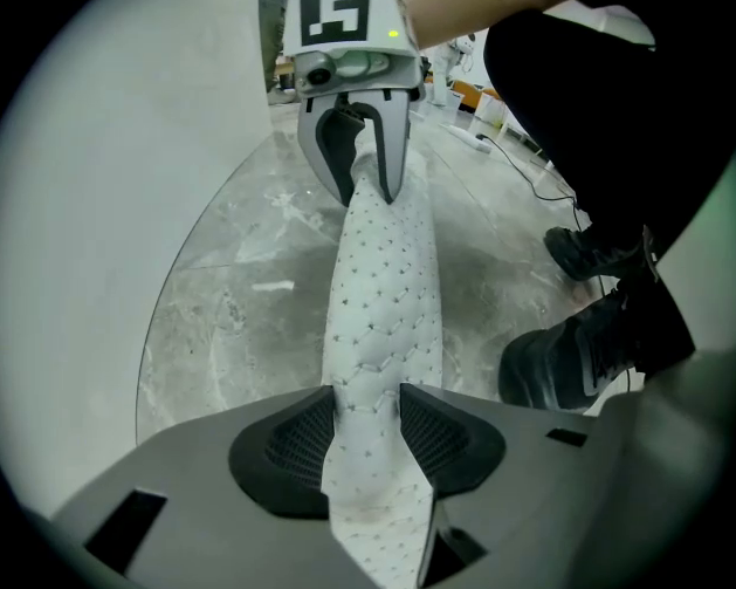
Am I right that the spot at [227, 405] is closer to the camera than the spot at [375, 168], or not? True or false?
true
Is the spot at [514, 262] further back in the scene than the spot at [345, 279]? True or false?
true
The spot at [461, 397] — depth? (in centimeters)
It's about 7.0 cm away.
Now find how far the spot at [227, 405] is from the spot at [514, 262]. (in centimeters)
Approximately 41.1 cm.
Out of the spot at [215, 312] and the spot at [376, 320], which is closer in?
Pretty sure it's the spot at [376, 320].
